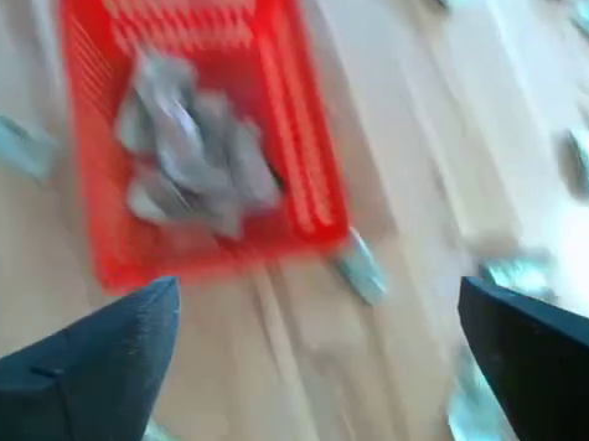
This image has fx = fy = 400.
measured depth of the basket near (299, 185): 22.7 centimetres.
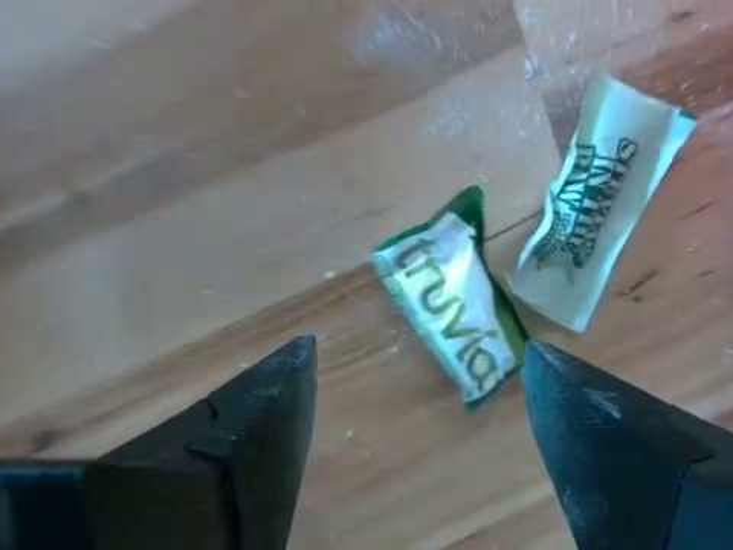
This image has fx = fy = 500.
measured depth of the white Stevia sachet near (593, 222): 12.5 centimetres.
